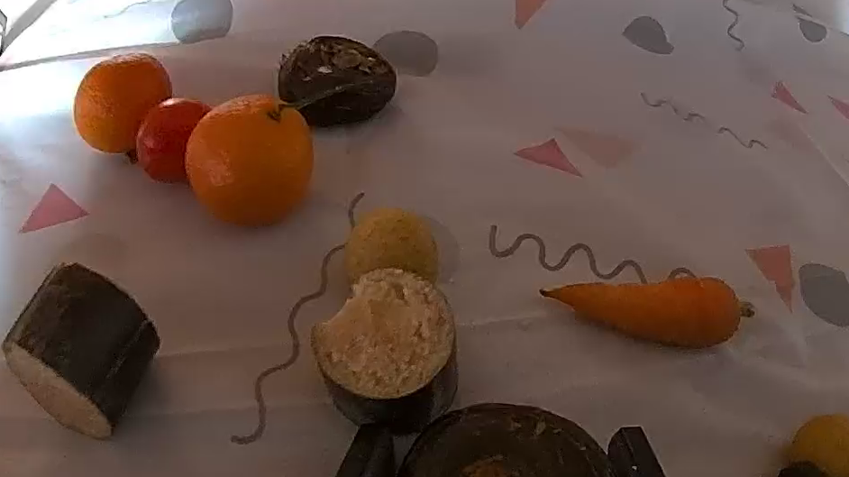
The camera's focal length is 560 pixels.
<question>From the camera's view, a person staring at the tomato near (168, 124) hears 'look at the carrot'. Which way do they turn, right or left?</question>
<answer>right</answer>
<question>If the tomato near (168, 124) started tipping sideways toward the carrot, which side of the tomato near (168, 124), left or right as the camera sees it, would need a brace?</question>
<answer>right</answer>
